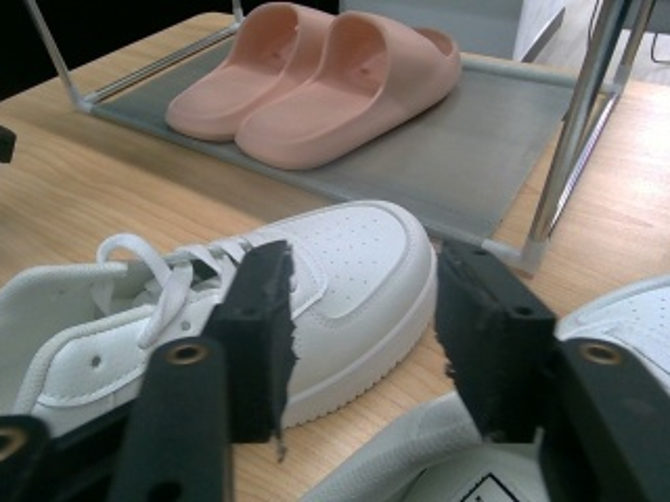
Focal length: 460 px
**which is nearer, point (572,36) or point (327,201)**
point (327,201)

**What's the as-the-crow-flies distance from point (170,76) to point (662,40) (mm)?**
2213 millimeters

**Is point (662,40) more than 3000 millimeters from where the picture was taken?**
no

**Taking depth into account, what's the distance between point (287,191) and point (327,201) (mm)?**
35 millimeters

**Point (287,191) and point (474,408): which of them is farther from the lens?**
point (287,191)

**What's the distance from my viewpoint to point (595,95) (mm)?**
198 millimeters

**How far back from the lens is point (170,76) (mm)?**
527 millimeters

